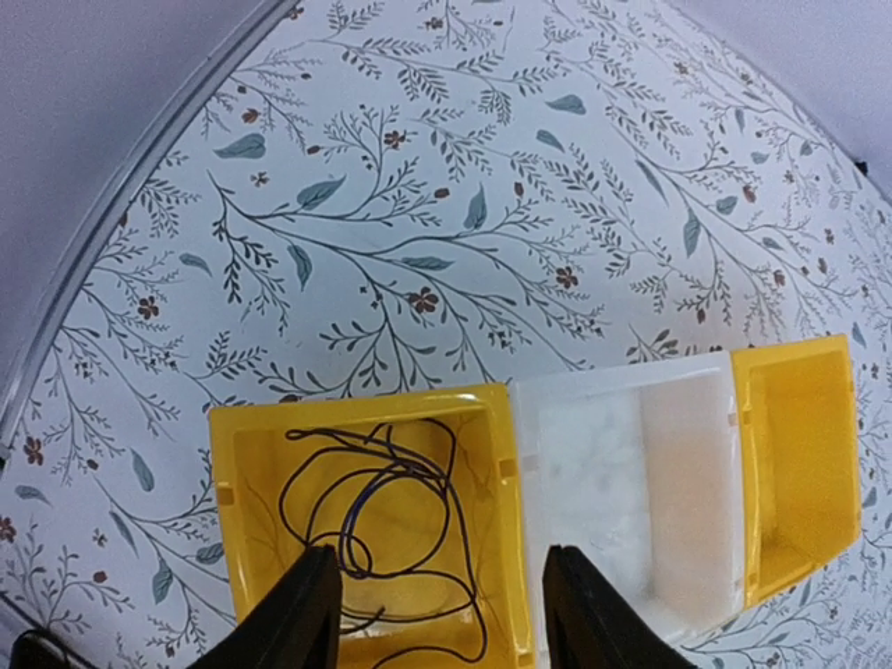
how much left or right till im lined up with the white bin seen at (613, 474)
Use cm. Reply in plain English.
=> With respect to the gripper tips, the lateral displacement of the white bin seen at (613, 474) is 10.4 cm right.
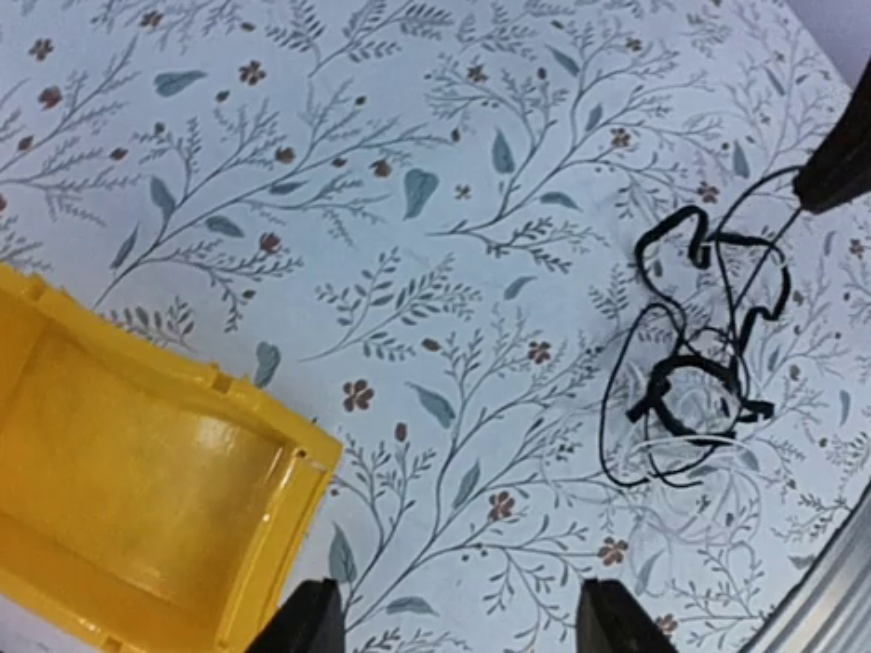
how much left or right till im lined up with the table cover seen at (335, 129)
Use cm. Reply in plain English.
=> With respect to the gripper tips, the lateral displacement of the table cover seen at (335, 129) is 7.3 cm left.
